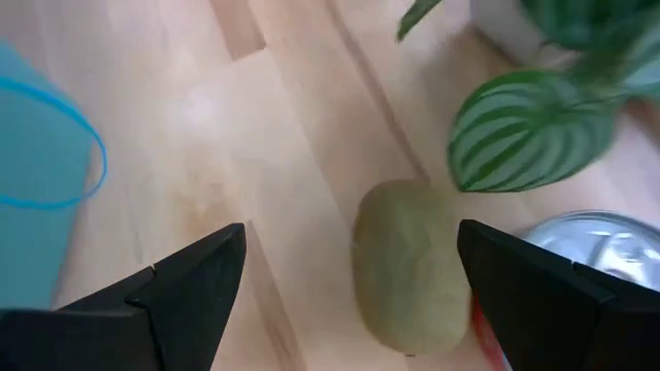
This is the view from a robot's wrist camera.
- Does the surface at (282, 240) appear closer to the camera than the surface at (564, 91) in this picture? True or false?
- false
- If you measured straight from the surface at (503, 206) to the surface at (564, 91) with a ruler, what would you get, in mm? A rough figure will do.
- 76 mm
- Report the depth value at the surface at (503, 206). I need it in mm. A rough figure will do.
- 171 mm
